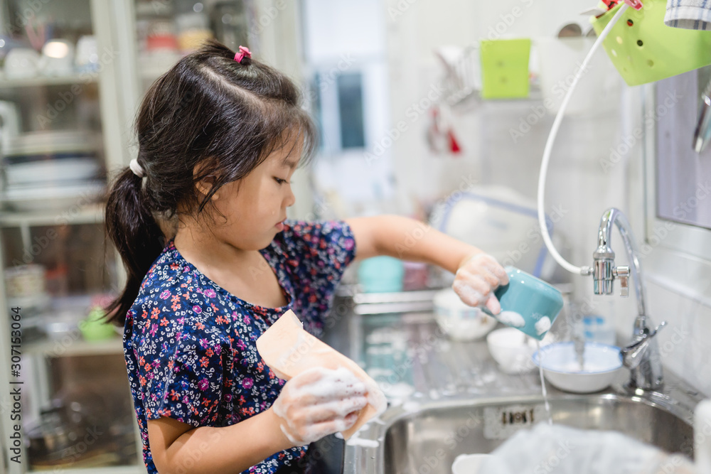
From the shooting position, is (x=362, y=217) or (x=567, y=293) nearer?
(x=362, y=217)

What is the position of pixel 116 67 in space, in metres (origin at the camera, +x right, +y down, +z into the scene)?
(-0.80, -0.56, 1.74)

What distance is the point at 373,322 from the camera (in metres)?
1.54

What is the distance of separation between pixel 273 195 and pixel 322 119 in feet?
8.10

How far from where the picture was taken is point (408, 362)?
1.22 m

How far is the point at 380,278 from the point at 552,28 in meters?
0.95

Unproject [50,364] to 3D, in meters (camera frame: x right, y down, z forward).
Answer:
(-1.13, 0.48, 1.94)

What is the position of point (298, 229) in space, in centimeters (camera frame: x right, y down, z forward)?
(-12, -2, 108)

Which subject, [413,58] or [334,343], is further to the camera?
[413,58]

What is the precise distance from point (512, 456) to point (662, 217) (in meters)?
0.60

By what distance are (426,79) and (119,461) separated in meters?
1.88

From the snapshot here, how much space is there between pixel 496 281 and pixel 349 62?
8.09 feet

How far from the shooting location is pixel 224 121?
74 centimetres

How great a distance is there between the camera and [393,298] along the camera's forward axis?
1.62m

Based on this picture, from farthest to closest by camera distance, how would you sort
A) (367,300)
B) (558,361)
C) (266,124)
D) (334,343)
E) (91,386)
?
(91,386) → (367,300) → (334,343) → (558,361) → (266,124)

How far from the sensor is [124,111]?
1.75 meters

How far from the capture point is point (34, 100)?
1.87 m

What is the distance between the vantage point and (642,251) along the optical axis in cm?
113

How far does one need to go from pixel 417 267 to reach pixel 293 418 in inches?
46.5

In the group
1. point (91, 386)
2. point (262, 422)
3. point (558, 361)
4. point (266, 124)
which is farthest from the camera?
point (91, 386)

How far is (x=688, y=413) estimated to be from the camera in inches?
33.8

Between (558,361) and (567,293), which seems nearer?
(558,361)

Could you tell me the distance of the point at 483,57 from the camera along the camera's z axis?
118cm
